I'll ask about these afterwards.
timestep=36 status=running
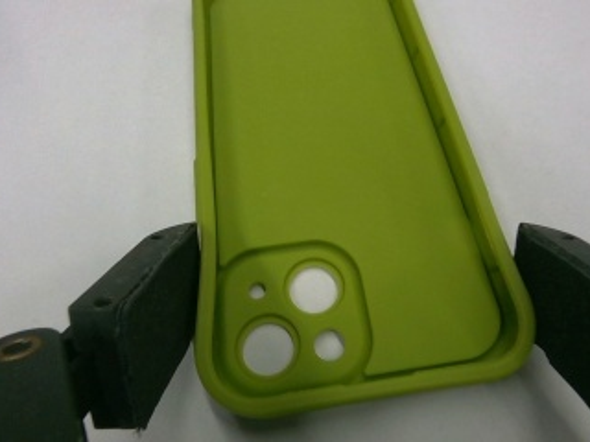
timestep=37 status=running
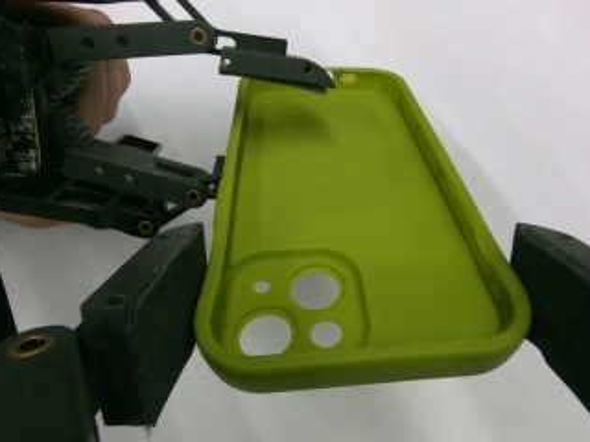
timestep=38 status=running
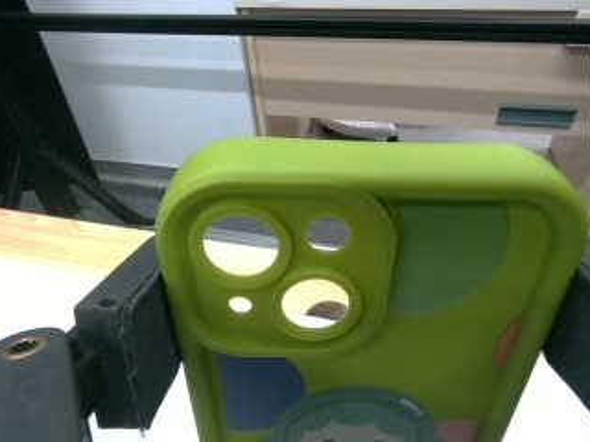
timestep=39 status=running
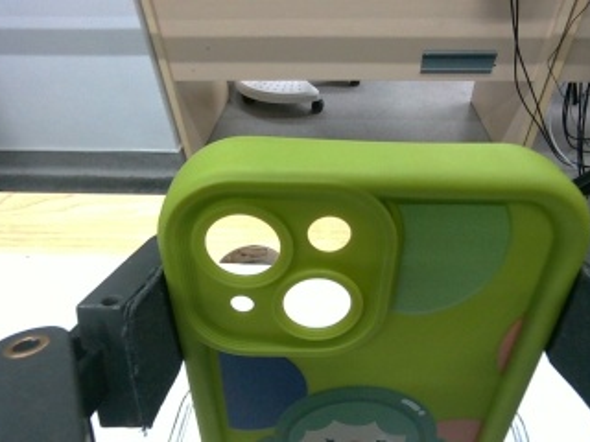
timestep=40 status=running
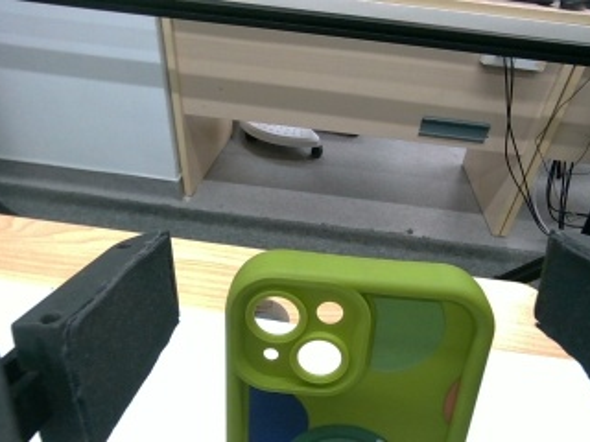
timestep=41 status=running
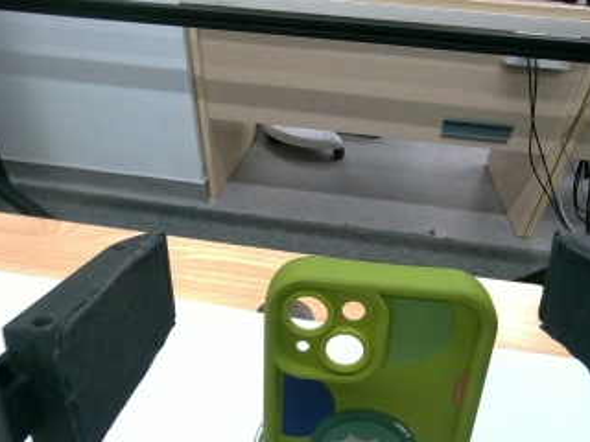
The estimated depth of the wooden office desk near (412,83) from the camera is 1.189 m.
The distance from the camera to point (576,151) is 1.194 m.
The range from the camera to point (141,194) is 1.621 m.
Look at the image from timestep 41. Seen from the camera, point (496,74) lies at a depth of 1.119 m.
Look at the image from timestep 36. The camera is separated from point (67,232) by 0.114 m.
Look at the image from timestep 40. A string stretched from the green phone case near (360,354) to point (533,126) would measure 1.332 m.
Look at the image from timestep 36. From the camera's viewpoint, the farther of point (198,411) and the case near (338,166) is the case near (338,166).
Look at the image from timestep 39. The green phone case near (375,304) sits 0.066 m from the camera.
